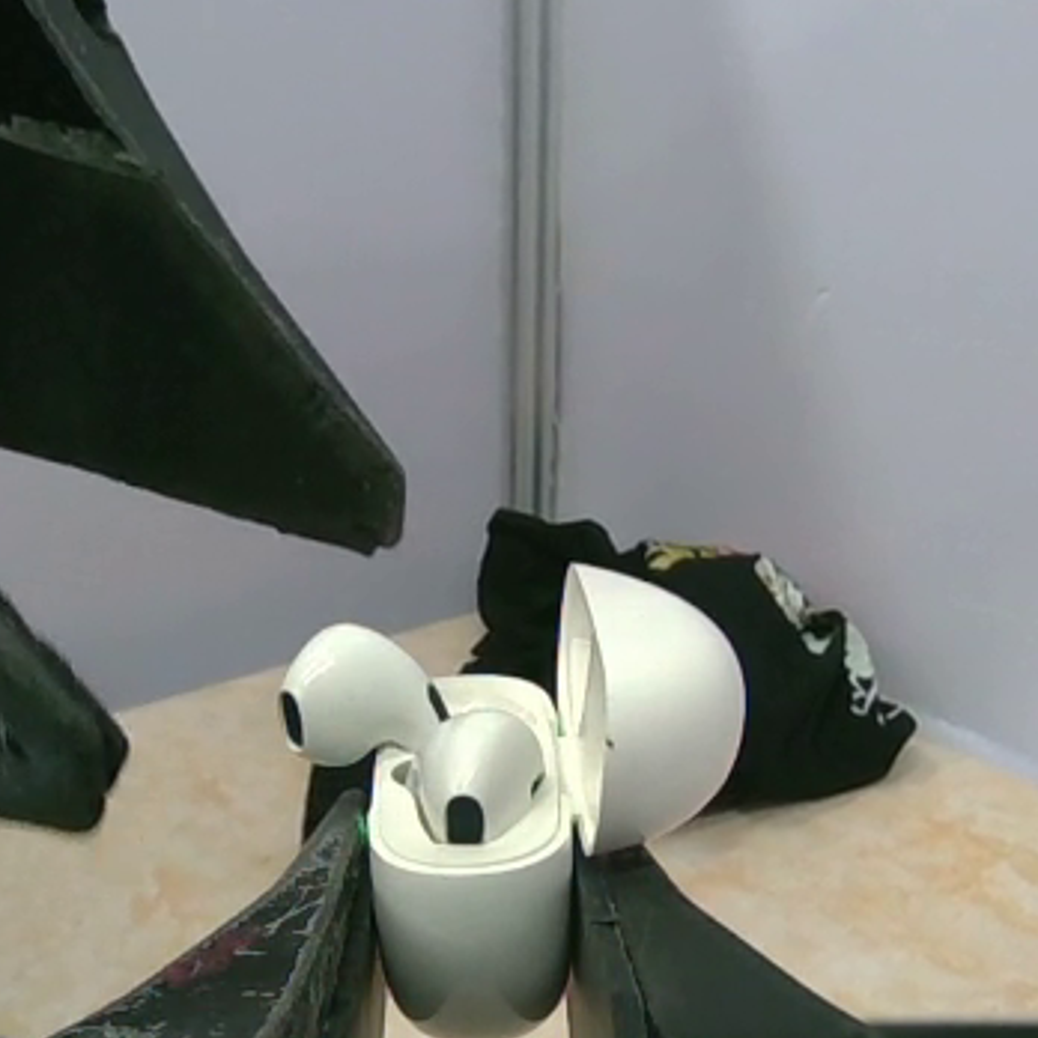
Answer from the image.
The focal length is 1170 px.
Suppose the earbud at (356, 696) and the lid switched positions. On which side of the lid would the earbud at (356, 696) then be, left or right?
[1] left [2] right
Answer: 2
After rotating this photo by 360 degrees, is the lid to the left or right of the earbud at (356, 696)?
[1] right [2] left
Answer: 1
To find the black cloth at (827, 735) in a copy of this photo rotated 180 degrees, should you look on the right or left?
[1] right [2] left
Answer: 2
